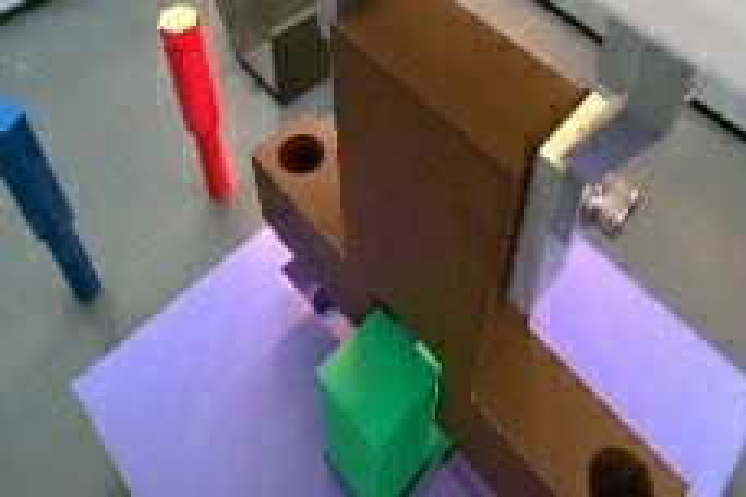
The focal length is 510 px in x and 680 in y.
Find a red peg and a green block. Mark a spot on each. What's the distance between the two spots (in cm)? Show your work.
Red peg: at (194, 93), depth ≈ 30.1 cm
Green block: at (381, 410), depth ≈ 16.9 cm
Offset in the image plane ≈ 16.6 cm
Depth offset = 30.1 - 16.9 = 13.2 cm
Total distance = √(offset in the image plane² + depth offset²) = √(16.6² + 13.2²) = 21.2 cm
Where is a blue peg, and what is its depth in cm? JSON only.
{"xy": [47, 197], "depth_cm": 26.1}
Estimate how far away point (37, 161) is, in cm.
25.3
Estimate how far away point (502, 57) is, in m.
0.132
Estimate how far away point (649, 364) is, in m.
0.249
